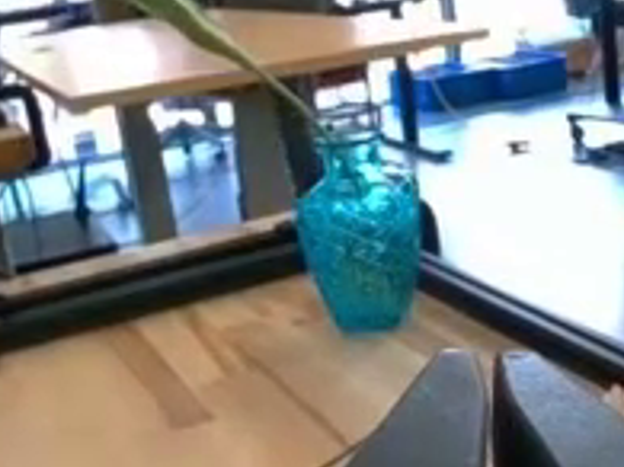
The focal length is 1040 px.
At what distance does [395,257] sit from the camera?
0.659 m

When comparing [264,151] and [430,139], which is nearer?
[264,151]

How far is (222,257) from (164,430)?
0.268 m

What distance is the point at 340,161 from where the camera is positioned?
2.187 ft

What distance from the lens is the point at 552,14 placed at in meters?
5.085

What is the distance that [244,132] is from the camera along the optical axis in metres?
1.925

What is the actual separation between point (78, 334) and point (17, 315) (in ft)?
0.148

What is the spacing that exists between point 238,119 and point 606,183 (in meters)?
2.455

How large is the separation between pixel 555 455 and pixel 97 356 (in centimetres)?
66.3

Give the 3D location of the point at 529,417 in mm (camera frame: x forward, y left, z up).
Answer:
(86, -18, -15)

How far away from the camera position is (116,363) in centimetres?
70.7

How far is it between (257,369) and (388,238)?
11.5cm

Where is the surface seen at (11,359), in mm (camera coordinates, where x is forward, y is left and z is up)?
(740, 204, -87)

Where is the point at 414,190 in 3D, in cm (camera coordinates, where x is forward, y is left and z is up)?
(68.2, -6.9, 2.8)

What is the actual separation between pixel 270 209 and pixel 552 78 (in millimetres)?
3527

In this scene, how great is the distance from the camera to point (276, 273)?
0.816 metres

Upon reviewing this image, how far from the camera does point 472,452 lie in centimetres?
7.9

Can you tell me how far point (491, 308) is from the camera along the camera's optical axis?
2.175 ft

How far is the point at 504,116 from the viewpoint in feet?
16.967
